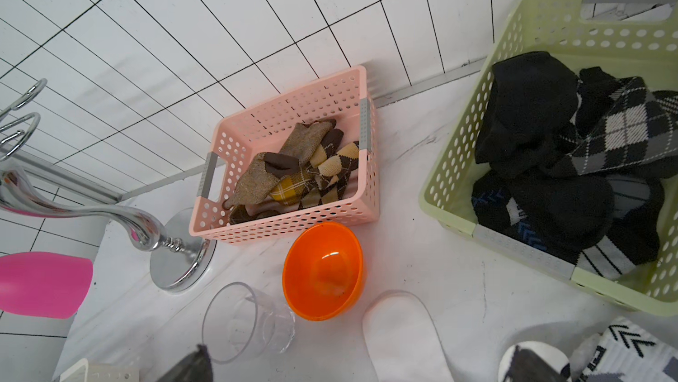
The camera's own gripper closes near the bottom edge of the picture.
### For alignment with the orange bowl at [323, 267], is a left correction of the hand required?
yes

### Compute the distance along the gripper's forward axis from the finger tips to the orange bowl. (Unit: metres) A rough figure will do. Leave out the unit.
0.26

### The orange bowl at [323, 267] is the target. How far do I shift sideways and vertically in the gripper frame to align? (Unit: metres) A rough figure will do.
0.05 left and 0.17 down

